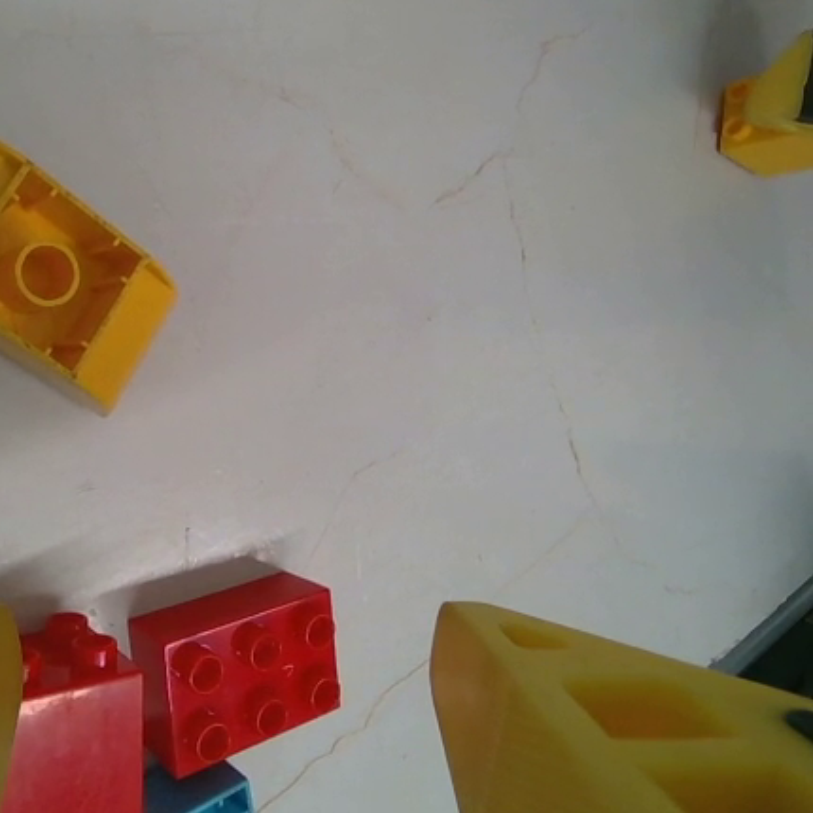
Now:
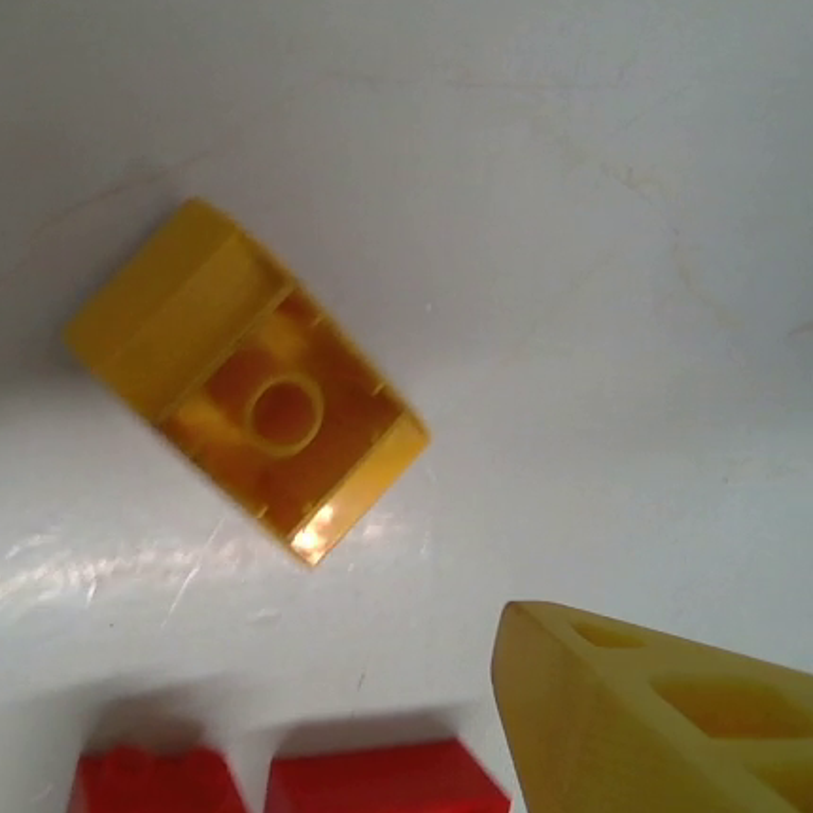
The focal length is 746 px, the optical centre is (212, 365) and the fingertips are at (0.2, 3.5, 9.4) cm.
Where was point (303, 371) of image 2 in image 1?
[54, 236]
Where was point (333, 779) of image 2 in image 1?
[186, 617]
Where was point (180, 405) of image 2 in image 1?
out of view
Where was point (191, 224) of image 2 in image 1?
out of view
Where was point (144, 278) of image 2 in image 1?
out of view
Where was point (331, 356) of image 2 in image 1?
[74, 221]
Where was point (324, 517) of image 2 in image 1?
[101, 353]
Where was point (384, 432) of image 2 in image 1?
[131, 274]
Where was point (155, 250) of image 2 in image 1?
out of view
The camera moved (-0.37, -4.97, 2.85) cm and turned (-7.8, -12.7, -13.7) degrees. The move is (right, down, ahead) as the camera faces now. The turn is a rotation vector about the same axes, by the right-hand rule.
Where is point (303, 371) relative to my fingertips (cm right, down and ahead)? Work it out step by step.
In image 1: (54, 236)
Lens distortion: small
Without the rotation = (54, 236) rotated by (7.8, 12.7, 13.7) degrees = (266, 117)
Disparity in y = 117 - 371 = -254 px
Pixels from centre = 117 - 365 = -248 px
Depth = (focal length · move down - pixels from centre · move ahead) / disparity = (746 · (-4.97) - (-248) · 2.85) / (-254) = (-3707.62 - (-706.8)) / (-254) = -3000.82 / (-254) = 11.8 cm
Right of the camera = (x - centre x) · depth / focal length = (303 - 212) · 11.8 / 746 = 1.4 cm
Down from the camera = (y - centre y) · depth / focal length = (371 - 365) · 11.8 / 746 = 0.1 cm
Offset = (right, down, depth) - fingertips = (1.4, 0.1, 11.8) - (0.2, 3.5, 9.4) = (1.2, -3.4, 2.4) cm
Between the fingers? no
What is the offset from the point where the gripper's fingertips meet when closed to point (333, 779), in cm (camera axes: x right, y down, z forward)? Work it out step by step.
In image 1: (186, 617)
Lens distortion: small
Without the rotation = (186, 617) rotated by (7.8, 12.7, 13.7) degrees = (304, 517)
Disparity in y = 517 - 779 = -262 px
Pixels from centre = 517 - 365 = 152 px
Depth = (focal length · move down - pixels from centre · move ahead) / disparity = (746 · (-4.97) - 152 · 2.85) / (-262) = (-3707.62 - 433.2) / (-262) = -4140.82 / (-262) = 15.8 cm
Right of the camera = (x - centre x) · depth / focal length = (333 - 212) · 15.8 / 746 = 2.6 cm
Down from the camera = (y - centre y) · depth / focal length = (779 - 365) · 15.8 / 746 = 8.8 cm
Offset = (right, down, depth) - fingertips = (2.6, 8.8, 15.8) - (0.2, 3.5, 9.4) = (2.4, 5.3, 6.4) cm
Between the fingers? no
